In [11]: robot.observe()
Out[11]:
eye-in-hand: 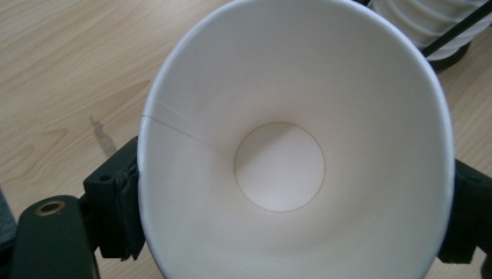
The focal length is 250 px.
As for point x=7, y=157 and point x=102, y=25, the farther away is point x=102, y=25.
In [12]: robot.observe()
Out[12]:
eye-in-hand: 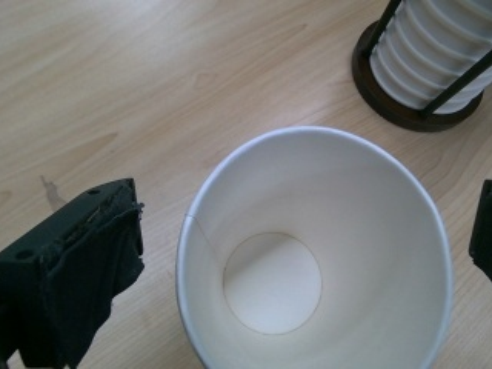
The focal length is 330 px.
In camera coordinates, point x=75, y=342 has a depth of 2.6 in.
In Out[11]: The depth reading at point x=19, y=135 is 7.3 in.
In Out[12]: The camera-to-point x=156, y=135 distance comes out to 9.1 in.
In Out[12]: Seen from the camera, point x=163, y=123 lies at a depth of 9.3 in.
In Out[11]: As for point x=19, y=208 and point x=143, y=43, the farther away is point x=143, y=43.
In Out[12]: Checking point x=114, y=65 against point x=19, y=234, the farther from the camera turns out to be point x=114, y=65.
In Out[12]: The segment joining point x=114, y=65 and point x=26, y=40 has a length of 2.6 in.
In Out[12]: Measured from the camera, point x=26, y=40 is 9.9 in away.
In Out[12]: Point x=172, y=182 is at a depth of 8.7 in.
